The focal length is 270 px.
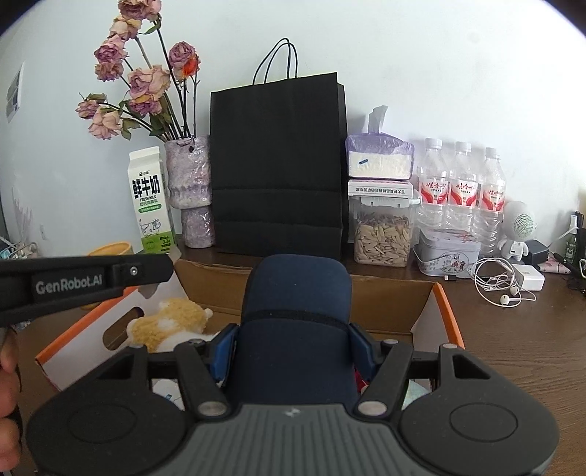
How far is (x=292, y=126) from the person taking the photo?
41.4 centimetres

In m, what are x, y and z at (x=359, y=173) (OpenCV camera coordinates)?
(0.099, -0.138, 0.388)

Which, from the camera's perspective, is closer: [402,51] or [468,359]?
[468,359]

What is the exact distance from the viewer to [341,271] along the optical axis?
140 mm

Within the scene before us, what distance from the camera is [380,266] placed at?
0.45 metres

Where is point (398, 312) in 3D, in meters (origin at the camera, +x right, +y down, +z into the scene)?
(0.113, 0.052, 0.276)

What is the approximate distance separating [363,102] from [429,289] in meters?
0.39

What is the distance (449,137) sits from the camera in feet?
1.39

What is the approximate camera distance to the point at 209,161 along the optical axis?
502 mm

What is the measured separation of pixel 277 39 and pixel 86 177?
81.5 cm

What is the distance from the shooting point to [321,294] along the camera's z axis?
0.424 ft

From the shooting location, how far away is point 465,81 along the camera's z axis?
0.36 meters

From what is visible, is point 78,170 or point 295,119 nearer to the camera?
point 295,119

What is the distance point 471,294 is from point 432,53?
46.0 centimetres

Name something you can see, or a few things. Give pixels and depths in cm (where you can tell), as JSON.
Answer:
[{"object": "yellow-and-white plush toy", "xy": [172, 322], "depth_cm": 23.8}, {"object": "box", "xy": [445, 304], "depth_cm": 21.2}, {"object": "dark navy soft case", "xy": [293, 293]}]

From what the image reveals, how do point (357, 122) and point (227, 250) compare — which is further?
point (227, 250)

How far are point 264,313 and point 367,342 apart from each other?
4.8 centimetres

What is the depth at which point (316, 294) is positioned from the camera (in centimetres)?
12.9
